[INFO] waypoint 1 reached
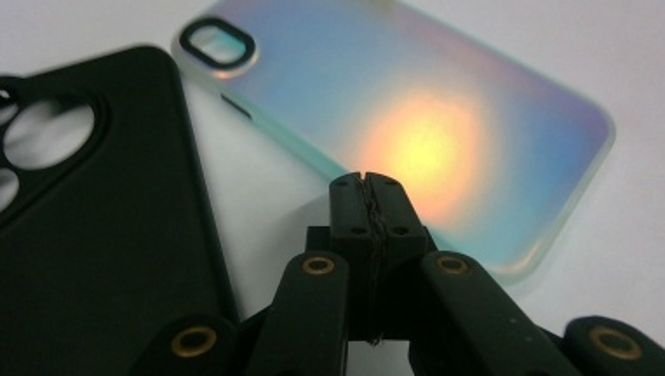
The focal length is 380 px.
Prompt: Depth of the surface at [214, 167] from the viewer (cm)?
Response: 12.2

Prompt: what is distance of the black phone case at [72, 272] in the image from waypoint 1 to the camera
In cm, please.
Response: 9.6

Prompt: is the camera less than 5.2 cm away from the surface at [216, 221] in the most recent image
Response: No

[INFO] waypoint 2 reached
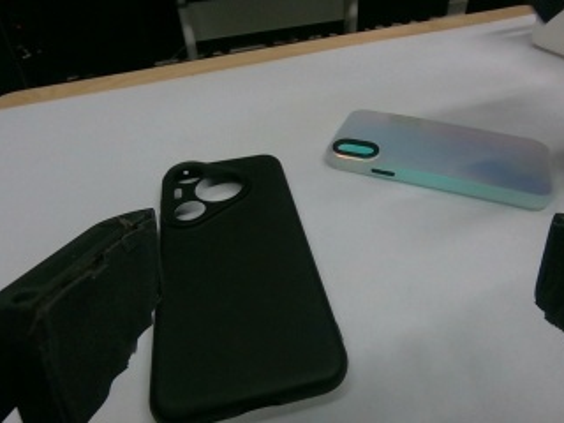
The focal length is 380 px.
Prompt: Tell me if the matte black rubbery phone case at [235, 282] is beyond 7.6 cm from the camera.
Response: Yes

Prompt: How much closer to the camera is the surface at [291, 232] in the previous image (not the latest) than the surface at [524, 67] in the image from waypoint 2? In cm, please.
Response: 26.4

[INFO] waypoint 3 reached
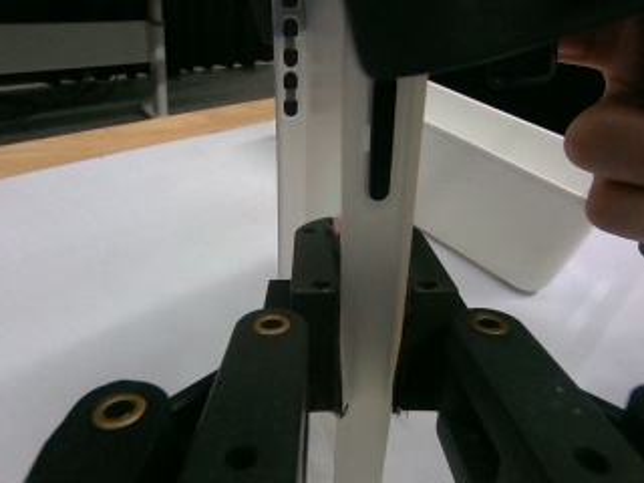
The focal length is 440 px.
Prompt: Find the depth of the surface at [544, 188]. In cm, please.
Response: 29.7

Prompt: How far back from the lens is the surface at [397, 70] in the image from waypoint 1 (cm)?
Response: 14.0

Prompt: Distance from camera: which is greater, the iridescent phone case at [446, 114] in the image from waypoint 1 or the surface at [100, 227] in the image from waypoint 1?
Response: iridescent phone case at [446, 114] in the image from waypoint 1

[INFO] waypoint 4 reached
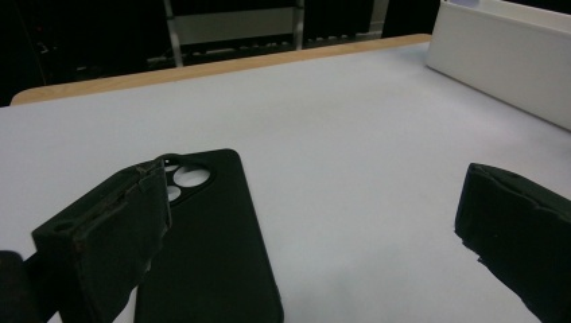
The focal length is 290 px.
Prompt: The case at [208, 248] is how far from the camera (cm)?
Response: 18.3

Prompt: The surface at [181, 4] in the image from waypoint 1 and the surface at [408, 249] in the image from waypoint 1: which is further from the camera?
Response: surface at [181, 4] in the image from waypoint 1

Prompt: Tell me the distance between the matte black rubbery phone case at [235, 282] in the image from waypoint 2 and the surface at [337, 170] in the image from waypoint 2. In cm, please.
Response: 11.7

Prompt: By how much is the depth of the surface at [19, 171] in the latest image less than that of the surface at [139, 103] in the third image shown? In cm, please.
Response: 169.7

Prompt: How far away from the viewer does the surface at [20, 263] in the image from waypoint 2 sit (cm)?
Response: 21.2

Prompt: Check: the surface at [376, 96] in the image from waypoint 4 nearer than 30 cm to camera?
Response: No

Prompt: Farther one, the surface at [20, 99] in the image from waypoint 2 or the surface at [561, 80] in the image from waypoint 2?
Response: surface at [20, 99] in the image from waypoint 2

